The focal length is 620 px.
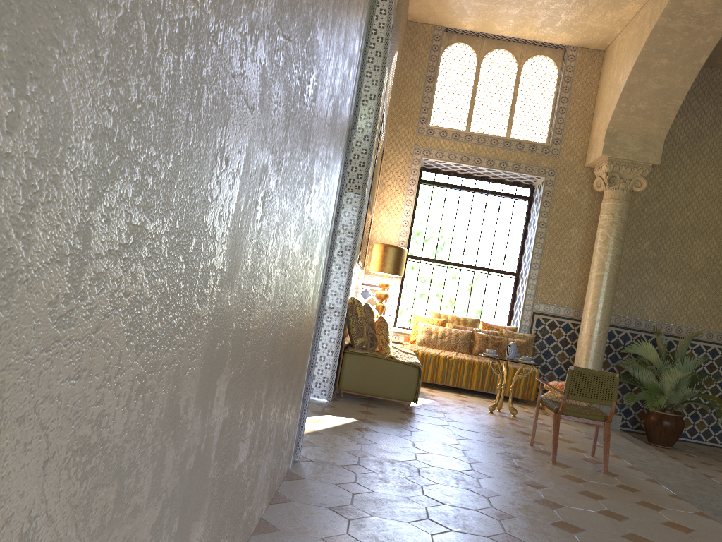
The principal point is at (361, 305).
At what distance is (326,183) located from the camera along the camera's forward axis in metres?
4.67

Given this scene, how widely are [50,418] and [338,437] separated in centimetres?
598

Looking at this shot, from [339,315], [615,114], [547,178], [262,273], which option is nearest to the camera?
[262,273]

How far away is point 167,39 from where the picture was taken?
4.63ft

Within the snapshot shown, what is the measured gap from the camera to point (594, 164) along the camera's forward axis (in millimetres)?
13698

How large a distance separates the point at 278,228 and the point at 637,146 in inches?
470

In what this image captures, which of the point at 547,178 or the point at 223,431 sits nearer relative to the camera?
the point at 223,431

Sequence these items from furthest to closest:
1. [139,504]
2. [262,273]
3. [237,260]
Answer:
[262,273]
[237,260]
[139,504]

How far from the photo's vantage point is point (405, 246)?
14.2 metres

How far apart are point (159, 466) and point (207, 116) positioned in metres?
1.04

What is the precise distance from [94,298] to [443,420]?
838 cm

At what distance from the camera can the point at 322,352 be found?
9.28 m

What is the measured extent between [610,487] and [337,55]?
5397 millimetres

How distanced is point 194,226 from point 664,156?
1451 centimetres

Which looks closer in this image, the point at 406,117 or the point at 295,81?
the point at 295,81

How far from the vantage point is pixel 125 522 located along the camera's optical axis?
5.48 feet

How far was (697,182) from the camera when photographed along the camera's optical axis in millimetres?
13956

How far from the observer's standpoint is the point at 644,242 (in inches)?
552

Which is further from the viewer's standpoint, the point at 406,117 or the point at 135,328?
the point at 406,117

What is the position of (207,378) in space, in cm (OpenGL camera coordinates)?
(-55, -26, -225)

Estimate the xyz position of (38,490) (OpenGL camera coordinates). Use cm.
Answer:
(-61, -35, -118)

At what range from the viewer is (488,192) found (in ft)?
49.5

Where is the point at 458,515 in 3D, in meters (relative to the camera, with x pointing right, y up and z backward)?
(0.79, -1.68, -5.02)
